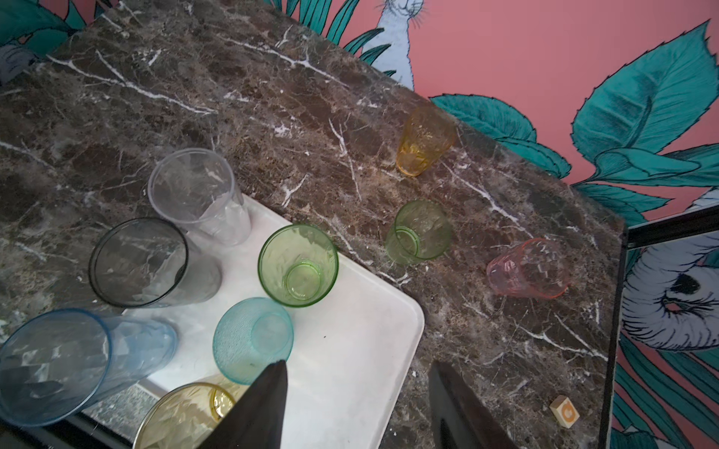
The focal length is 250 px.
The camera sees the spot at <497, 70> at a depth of 0.455 m.
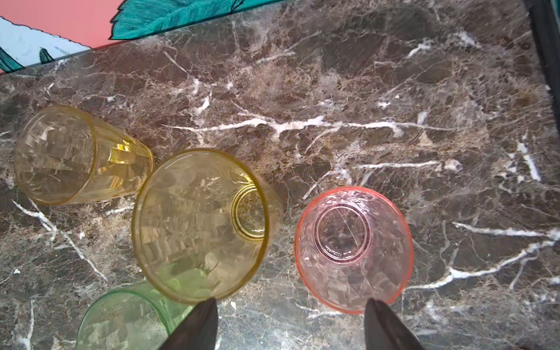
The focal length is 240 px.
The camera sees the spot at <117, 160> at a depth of 0.237 m.
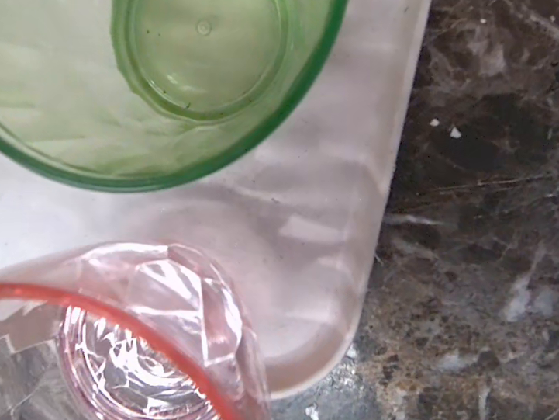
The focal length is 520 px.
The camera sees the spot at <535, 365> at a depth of 0.197 m.
